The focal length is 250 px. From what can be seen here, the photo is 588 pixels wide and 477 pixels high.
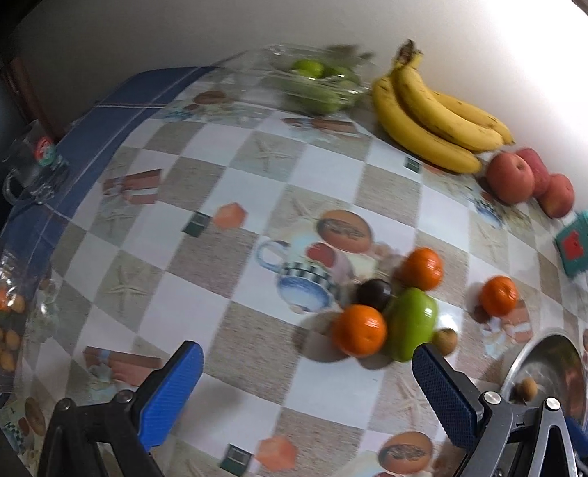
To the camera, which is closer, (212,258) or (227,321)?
(227,321)

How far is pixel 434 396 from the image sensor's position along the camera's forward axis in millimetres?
75

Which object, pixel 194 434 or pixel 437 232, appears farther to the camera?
pixel 437 232

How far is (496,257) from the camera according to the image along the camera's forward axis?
216 millimetres

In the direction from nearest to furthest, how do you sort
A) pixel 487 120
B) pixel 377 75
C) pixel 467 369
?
pixel 467 369 → pixel 487 120 → pixel 377 75

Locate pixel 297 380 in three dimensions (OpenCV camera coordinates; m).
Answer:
(0.002, 0.103, 0.163)

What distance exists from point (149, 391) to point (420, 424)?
0.198 meters

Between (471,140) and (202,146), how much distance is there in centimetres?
32.2

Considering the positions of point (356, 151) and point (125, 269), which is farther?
point (356, 151)

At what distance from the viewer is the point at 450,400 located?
0.207ft

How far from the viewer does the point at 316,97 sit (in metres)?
0.285

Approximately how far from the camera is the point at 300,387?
0.161m

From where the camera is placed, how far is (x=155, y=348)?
0.554 feet

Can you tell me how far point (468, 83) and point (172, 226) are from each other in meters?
0.455

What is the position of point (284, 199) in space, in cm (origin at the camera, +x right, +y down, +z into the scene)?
(-0.9, -3.7, 23.8)

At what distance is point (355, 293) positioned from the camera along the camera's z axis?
0.619 feet

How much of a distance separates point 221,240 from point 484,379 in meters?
0.278

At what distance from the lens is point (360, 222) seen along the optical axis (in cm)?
22.8

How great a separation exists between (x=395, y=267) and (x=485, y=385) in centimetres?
15.1

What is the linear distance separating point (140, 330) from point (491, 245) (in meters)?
0.367

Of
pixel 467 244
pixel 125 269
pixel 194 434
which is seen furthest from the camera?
pixel 467 244

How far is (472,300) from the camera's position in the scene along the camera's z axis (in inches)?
7.64

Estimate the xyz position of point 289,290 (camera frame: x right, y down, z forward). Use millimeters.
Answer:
(-3, 41, 197)
